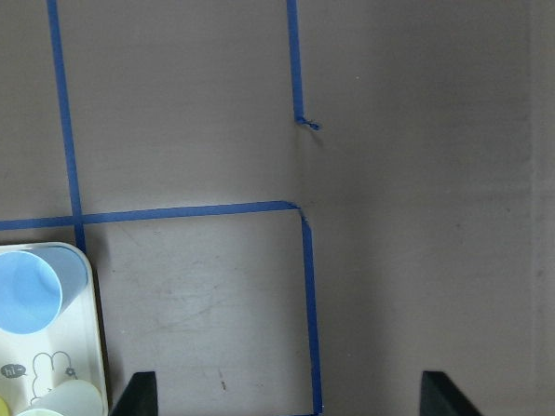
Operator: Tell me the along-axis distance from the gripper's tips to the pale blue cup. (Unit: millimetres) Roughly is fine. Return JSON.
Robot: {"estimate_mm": 278}
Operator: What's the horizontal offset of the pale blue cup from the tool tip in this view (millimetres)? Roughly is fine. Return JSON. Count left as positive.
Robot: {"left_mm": 252}
